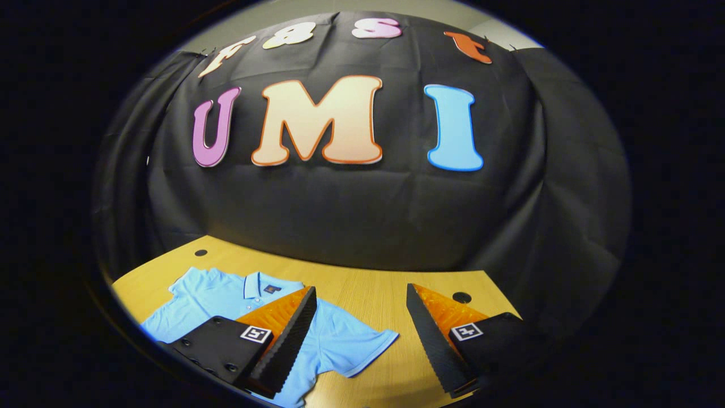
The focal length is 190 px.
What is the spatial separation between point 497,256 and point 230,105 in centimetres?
105.3

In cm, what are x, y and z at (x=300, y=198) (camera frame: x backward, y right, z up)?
(-46.8, -17.0, 3.3)

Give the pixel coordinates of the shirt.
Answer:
[238,306]

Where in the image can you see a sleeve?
(362,348)

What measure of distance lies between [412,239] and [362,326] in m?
0.29

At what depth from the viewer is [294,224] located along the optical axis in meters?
0.50

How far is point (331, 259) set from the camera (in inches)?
20.66

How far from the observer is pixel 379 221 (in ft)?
1.55

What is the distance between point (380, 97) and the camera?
0.40 meters

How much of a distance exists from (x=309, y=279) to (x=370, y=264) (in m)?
0.18

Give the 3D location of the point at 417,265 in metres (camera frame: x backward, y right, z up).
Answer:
(-0.507, 0.163, -0.195)

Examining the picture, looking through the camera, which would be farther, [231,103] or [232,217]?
[232,217]

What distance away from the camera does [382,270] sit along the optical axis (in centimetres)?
52.0

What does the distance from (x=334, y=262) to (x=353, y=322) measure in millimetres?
250

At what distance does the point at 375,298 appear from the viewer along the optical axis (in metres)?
0.38

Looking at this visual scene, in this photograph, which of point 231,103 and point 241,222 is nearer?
point 231,103

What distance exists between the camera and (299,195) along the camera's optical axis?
46.6cm

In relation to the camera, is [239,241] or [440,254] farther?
[239,241]

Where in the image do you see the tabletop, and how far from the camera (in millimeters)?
(367,295), 392 millimeters

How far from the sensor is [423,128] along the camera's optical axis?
16.02 inches
